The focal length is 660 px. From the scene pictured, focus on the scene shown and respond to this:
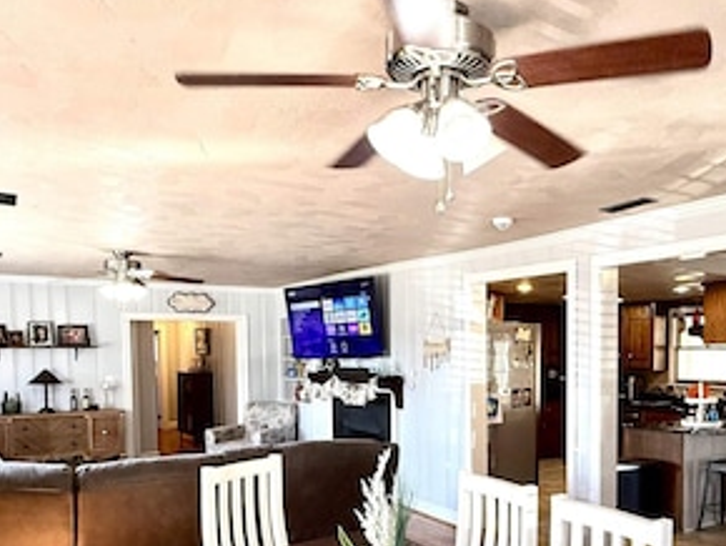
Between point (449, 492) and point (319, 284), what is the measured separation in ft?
9.41

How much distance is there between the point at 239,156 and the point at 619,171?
1.73 metres

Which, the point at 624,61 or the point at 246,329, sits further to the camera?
the point at 246,329

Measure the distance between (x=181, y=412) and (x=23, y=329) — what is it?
12.3 ft

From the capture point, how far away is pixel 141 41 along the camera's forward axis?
2.03m

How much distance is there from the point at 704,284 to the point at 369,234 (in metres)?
3.48

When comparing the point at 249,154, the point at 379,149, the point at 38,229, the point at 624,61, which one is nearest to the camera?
the point at 624,61

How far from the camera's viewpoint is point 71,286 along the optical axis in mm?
7934

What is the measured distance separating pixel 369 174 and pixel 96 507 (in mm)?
2134

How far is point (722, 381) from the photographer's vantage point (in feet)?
22.4

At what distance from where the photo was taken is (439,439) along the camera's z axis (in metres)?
5.80

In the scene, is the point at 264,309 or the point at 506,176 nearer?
the point at 506,176

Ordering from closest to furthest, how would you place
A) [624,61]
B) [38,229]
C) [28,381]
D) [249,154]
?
[624,61] < [249,154] < [38,229] < [28,381]

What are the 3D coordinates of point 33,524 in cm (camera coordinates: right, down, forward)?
(-157, 123, 323)

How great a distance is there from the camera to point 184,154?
9.97ft

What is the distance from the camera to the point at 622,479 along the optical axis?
4849 mm

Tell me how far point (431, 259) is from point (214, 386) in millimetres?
5527

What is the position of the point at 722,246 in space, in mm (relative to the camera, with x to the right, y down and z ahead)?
(2017, -137, 3570)

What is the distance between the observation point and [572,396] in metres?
4.38

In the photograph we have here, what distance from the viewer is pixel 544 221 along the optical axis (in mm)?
4259

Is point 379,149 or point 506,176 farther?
point 506,176

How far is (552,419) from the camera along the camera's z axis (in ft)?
28.5

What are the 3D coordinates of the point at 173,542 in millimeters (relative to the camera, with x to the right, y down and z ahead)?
(-1001, 1458, 3488)
